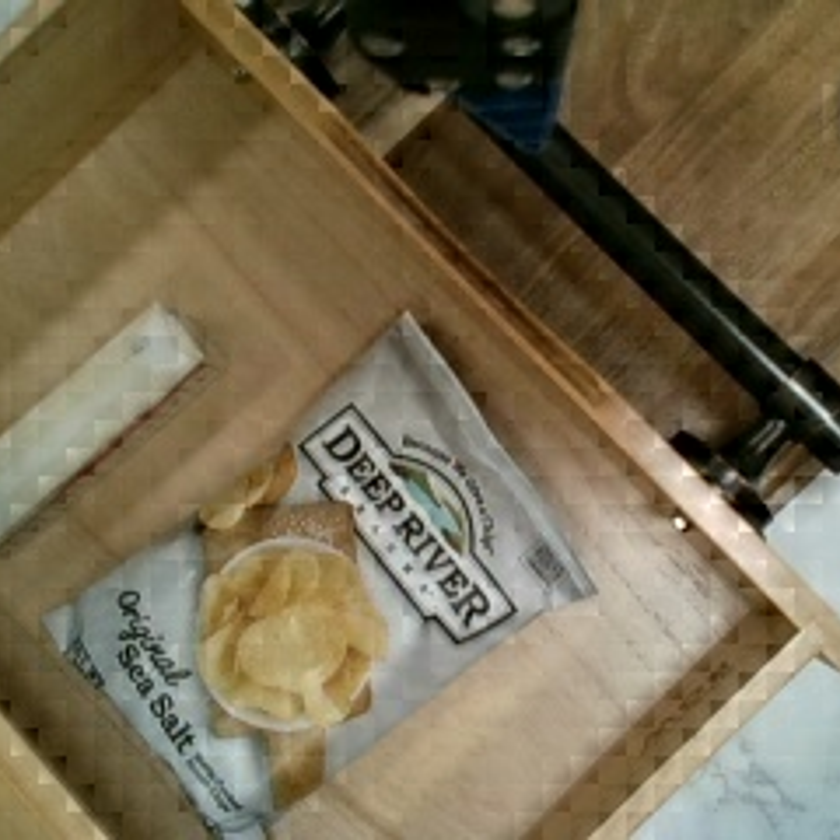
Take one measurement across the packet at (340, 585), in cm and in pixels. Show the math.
Physical span ≈ 16.8 cm
Opposite edges: (151, 745), (502, 451)
Apparent span = √((502 − 151)² + (745 − 451)²) = 458 px
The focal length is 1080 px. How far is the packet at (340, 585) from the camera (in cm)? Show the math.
Depth = focal length × physical span ÷ apparent span = 1080 × 16.8 ÷ 458 = 39.6 cm
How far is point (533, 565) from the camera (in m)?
0.408
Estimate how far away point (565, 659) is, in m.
0.426
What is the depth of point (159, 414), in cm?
44.5
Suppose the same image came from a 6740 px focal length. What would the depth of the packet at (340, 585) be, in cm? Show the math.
Depth = focal length × physical span ÷ apparent span = 6740 × 16.8 ÷ 458 = 247.2 cm
